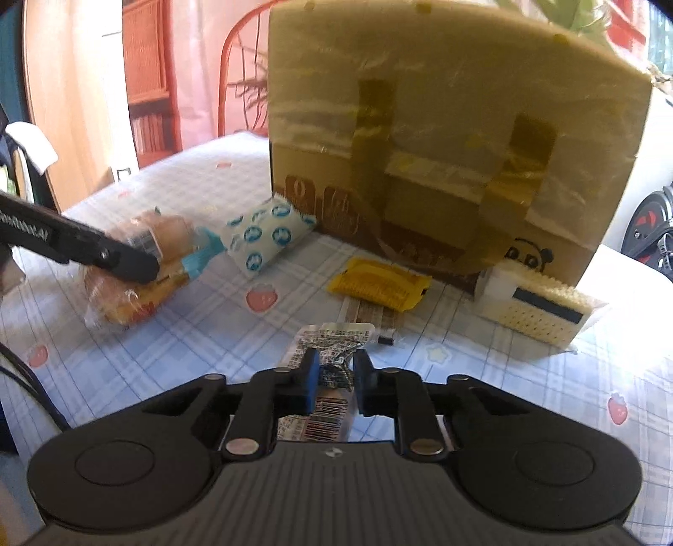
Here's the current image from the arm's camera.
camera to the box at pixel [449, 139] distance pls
18.6cm from the camera.
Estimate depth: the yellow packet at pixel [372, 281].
Its depth is about 23.0cm.
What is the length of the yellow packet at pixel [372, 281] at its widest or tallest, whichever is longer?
It comes to about 6.6cm.
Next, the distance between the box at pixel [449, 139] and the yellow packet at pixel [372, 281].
It comes to 11.6cm.
